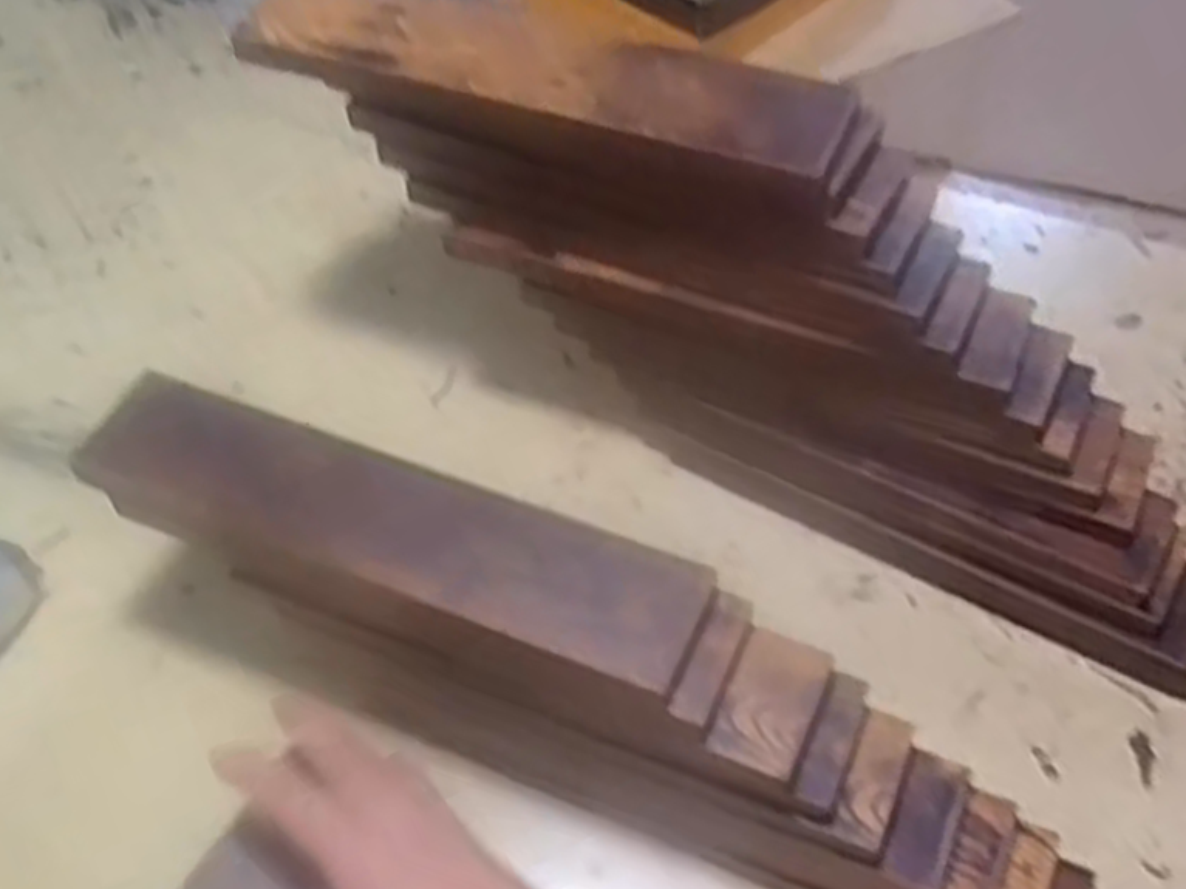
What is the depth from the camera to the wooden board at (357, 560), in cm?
50.4
